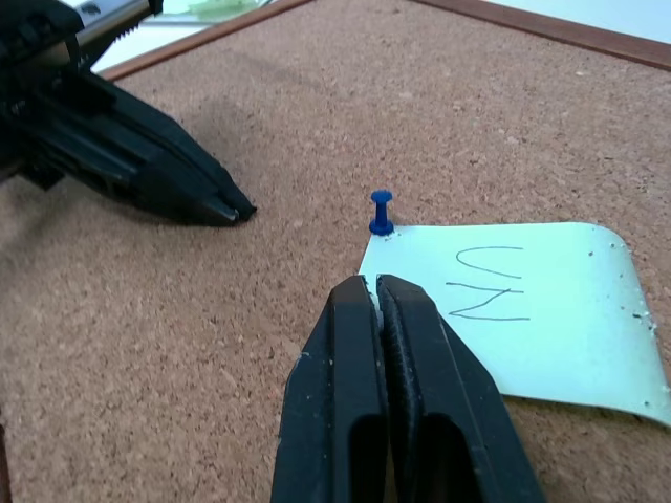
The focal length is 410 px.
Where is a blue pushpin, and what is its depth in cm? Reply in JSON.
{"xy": [380, 213], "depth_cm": 12.6}
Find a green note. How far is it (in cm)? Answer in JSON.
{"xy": [524, 304], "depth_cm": 10.4}
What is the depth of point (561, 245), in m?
0.114
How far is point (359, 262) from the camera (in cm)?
12.3
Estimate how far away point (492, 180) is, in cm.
13.8
